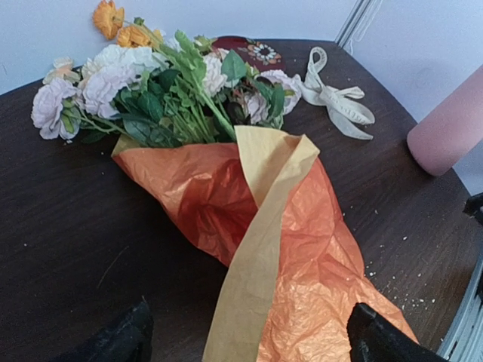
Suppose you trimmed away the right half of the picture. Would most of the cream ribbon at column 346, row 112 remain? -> No.
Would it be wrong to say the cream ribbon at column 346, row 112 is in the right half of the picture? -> No.
